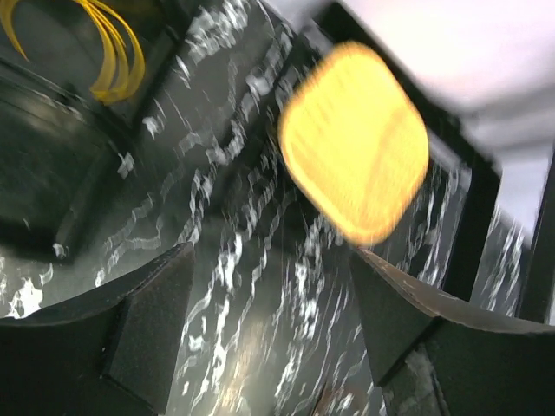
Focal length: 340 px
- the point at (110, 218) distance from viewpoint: 12.9 inches
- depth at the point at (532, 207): 24.1 inches
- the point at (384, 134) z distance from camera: 17.3 inches
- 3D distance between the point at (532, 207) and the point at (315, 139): 19.2 inches
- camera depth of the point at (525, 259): 28.1 inches
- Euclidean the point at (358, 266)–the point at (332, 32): 14.4 inches
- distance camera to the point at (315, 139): 15.1 inches
